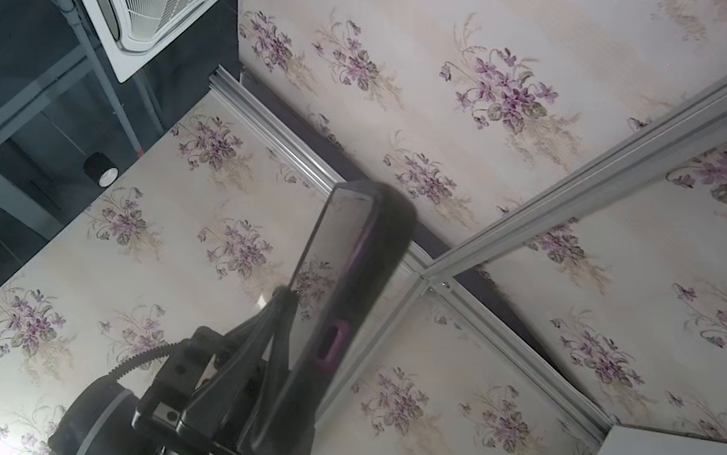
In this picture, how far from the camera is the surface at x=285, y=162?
828 millimetres
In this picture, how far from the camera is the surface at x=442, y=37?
557 millimetres
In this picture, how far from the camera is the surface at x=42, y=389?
591 millimetres
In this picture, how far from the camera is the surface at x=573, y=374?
827 millimetres
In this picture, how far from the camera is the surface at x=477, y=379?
818 millimetres
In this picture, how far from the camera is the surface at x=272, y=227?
788 millimetres
